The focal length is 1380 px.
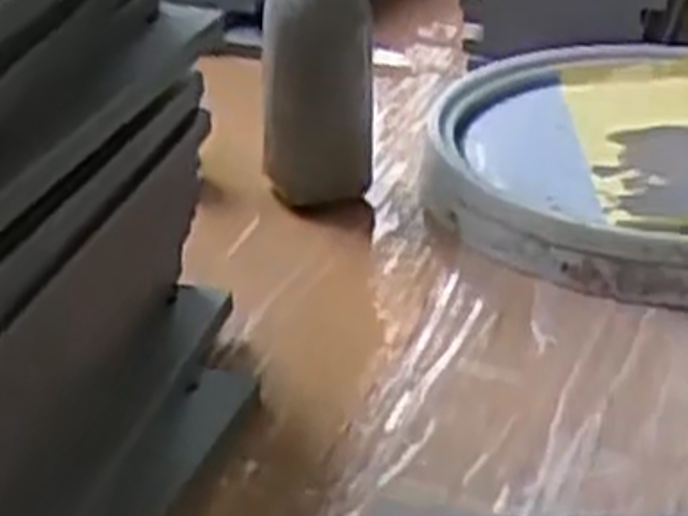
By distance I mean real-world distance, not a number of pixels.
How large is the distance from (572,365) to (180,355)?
194 millimetres

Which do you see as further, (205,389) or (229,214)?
(229,214)

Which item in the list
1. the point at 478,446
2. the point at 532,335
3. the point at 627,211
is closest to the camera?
the point at 478,446

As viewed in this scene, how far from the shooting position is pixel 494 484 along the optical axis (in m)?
0.59

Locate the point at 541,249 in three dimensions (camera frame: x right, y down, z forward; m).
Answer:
(0.106, -0.005, 0.741)

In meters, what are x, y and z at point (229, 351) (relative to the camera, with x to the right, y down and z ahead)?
(-0.058, 0.047, 0.697)

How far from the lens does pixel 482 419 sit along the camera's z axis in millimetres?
639

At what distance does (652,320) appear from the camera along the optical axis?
714 mm

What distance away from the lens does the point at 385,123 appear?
1154 mm

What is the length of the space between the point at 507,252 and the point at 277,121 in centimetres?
15.5

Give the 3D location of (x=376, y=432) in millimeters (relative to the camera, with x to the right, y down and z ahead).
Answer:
(15, 79, 622)

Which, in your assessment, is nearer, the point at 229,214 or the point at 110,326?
the point at 110,326

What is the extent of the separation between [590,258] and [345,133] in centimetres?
17.9

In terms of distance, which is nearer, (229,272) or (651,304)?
(651,304)

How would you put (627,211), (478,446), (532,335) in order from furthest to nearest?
(627,211)
(532,335)
(478,446)

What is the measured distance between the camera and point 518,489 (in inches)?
23.00

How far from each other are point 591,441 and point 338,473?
116 millimetres

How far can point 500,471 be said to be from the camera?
0.59 metres

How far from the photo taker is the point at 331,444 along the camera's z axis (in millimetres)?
612

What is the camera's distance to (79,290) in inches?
26.11

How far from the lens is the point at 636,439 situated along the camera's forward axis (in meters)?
0.63

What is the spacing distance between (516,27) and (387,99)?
0.14 metres

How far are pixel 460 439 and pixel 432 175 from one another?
0.22 metres
